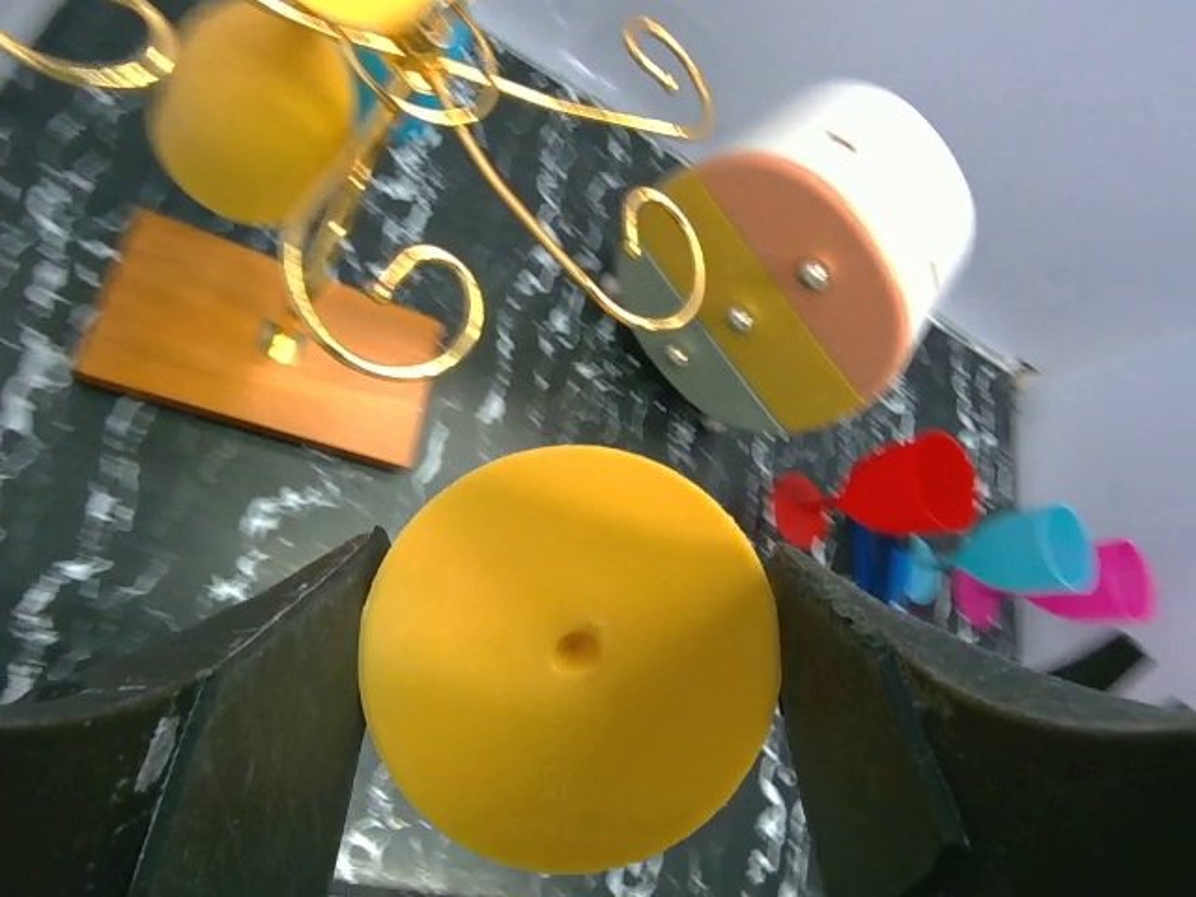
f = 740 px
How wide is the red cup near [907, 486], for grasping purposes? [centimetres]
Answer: 7.6
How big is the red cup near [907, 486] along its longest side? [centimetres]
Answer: 10.9
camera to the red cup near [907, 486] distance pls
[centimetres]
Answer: 58.5
